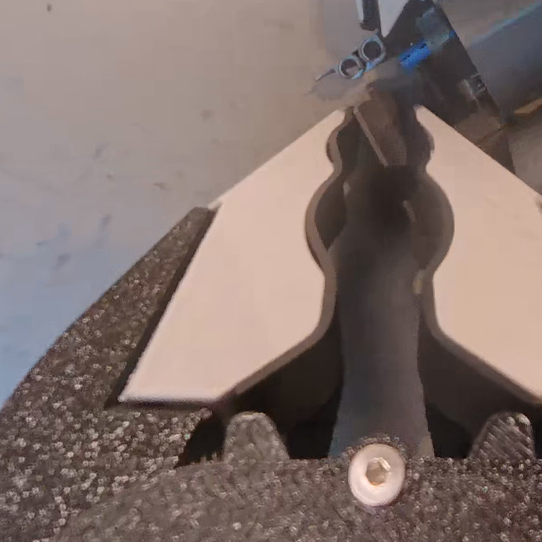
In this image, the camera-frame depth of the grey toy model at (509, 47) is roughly 10.6 cm.
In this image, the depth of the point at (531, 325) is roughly 6.9 cm.
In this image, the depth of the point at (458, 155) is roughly 10.1 cm.
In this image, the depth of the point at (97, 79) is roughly 15.1 cm.
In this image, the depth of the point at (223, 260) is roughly 9.0 cm.
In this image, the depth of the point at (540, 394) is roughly 6.2 cm.
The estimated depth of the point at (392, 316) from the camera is 15.3 cm.
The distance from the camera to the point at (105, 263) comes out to 15.6 cm.
